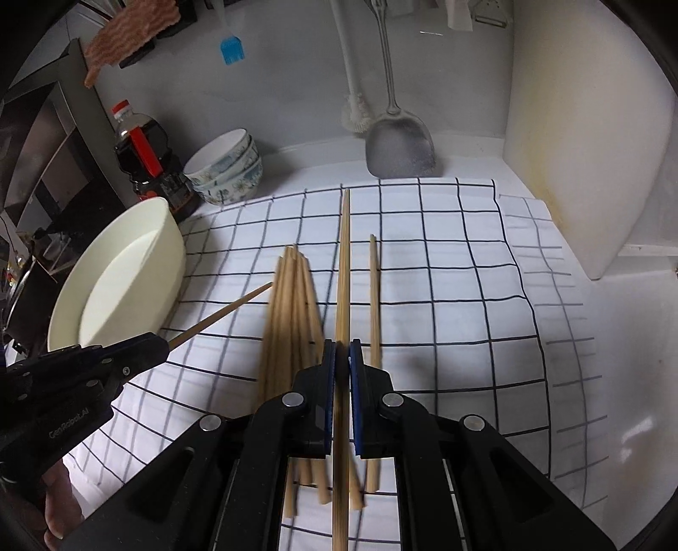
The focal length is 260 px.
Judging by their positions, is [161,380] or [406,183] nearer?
[161,380]

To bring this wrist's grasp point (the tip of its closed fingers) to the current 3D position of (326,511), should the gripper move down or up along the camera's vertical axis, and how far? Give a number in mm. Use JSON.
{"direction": "down", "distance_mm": 115}

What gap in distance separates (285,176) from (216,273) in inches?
8.25

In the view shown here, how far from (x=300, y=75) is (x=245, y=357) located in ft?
1.236

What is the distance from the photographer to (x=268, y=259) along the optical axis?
0.923ft

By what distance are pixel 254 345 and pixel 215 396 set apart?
0.199 ft

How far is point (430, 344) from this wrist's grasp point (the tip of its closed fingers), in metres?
0.094

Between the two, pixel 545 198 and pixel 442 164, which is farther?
pixel 442 164

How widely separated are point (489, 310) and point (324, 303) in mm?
145

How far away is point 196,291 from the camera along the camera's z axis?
0.275 m

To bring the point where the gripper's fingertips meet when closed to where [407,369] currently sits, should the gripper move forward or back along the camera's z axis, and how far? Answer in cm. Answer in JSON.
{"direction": "forward", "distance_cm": 5.6}

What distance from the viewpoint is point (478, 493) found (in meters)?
0.041

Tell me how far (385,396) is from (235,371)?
6.78 inches

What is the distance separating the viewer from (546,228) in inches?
8.89

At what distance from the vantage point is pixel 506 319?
18.5 cm

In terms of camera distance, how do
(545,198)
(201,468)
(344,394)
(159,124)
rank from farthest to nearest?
(159,124) → (545,198) → (344,394) → (201,468)

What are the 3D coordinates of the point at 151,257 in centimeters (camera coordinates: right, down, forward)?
(-19.1, -3.2, 21.2)

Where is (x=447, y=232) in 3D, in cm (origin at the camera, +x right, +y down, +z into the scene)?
(11.4, -6.1, 25.6)

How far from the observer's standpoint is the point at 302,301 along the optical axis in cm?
23.5

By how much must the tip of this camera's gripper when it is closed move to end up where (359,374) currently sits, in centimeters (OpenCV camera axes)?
(0.6, -0.6, -3.7)

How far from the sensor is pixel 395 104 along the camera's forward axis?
0.268m

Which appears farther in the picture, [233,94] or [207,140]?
[207,140]

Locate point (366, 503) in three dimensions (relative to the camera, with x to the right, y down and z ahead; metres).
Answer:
(0.018, 0.144, 0.131)

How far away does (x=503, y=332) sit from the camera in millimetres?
180

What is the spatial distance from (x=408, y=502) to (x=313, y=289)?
8.36 inches

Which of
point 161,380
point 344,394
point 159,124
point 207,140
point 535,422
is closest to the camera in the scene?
point 344,394

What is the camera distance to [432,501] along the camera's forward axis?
0.039 metres
